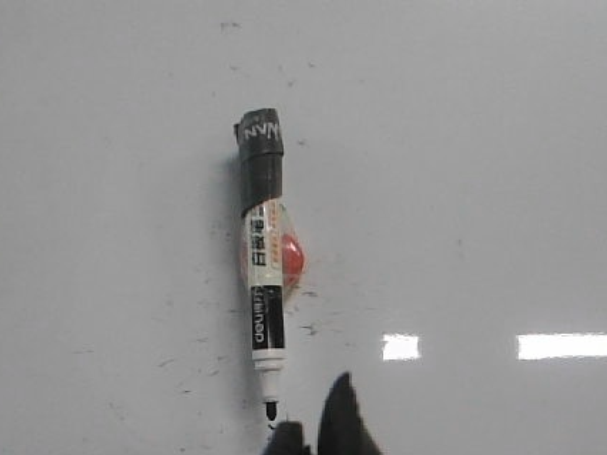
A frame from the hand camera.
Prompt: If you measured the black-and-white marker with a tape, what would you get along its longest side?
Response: roughly 12.9 cm

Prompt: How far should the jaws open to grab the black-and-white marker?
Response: roughly 1.6 cm

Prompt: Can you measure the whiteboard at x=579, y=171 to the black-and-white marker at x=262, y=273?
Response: roughly 16.1 cm

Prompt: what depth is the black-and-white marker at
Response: roughly 30.7 cm

